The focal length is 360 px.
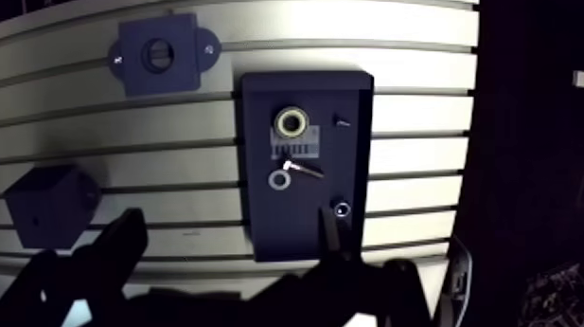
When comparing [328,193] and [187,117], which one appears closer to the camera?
[187,117]

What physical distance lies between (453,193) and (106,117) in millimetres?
423

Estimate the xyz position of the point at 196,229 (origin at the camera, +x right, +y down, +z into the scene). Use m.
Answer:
(-0.114, 0.079, 0.420)

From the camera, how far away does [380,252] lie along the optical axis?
451mm

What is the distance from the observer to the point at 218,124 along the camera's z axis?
0.373 metres

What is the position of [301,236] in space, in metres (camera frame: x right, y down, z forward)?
(0.011, 0.086, 0.425)

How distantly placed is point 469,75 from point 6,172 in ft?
1.938

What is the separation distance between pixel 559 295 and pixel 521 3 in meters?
1.706

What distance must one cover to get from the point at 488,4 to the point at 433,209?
1.233m

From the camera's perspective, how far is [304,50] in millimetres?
351

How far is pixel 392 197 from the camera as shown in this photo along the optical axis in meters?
0.421

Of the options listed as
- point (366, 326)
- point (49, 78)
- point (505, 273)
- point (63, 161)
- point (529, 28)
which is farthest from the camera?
point (505, 273)

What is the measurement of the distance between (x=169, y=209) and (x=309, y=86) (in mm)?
215

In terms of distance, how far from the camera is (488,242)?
1662 mm

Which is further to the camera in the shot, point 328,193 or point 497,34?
point 497,34

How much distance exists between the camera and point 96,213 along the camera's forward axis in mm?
401

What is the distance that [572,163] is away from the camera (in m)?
1.549

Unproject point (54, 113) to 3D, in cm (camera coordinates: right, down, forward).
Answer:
(-27.9, -6.1, 35.8)

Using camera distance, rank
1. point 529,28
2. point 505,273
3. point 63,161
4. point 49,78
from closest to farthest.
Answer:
point 49,78 → point 63,161 → point 529,28 → point 505,273

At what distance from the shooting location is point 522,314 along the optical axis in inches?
71.05

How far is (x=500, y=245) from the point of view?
1684 mm

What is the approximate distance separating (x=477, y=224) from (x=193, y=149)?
162.4cm

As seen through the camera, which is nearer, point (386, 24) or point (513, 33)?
point (386, 24)
